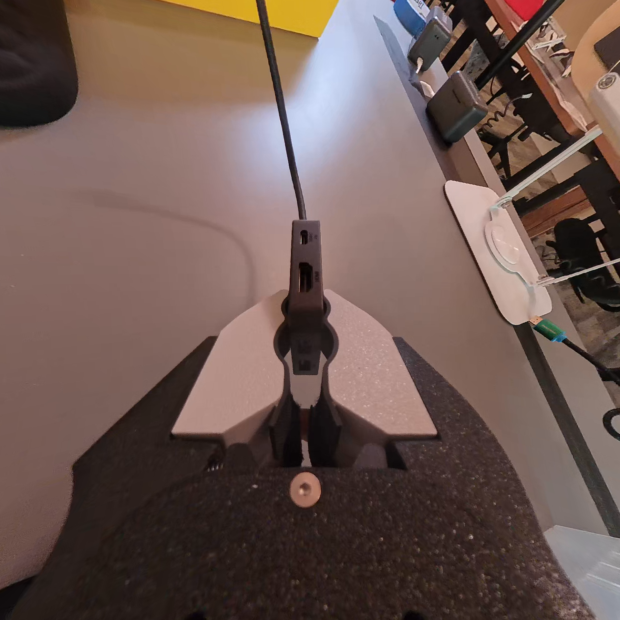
From where the picture was taken, the spot at pixel column 43, row 54 is about 0.157 m away.
In this photo, of the spot at pixel column 181, row 159 and the spot at pixel column 305, row 599, the more distant one is the spot at pixel column 181, row 159.
The range from the camera to the spot at pixel column 26, row 326 is 0.129 m.
Measured from the camera, the spot at pixel column 460, row 323 is 0.294 m away.
The extra depth of the spot at pixel column 366, row 2 over the spot at pixel column 7, row 365 is 0.348 m.
